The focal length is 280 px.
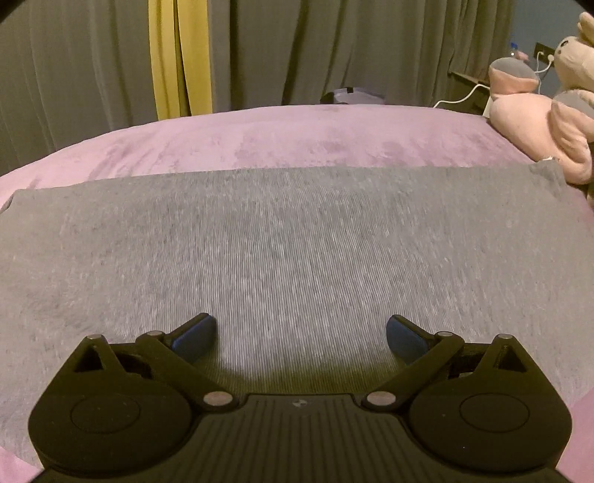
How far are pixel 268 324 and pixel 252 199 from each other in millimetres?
103

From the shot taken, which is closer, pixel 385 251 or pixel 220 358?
pixel 220 358

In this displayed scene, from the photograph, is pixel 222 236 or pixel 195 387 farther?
pixel 222 236

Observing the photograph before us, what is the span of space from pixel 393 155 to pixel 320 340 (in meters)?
0.220

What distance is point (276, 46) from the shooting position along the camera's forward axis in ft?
2.648

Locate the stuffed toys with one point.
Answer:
[535,111]

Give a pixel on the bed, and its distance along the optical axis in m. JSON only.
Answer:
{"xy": [297, 138], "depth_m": 0.287}

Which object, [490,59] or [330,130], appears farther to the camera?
[490,59]

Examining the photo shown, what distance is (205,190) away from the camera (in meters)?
0.210

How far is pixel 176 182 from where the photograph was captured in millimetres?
217

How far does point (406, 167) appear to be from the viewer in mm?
258

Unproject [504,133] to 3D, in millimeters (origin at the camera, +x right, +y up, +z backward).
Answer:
(364, 216, -361)

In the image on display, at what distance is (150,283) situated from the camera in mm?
151

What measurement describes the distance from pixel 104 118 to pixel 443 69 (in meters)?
1.485

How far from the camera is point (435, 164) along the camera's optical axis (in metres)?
0.266

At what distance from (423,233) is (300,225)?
9.4 cm

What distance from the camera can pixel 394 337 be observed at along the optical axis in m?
0.126

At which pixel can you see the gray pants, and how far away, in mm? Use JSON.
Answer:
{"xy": [297, 240], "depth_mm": 179}

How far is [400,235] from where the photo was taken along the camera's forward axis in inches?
7.56

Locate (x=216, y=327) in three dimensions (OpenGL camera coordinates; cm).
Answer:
(-4.5, -3.9, -13.6)
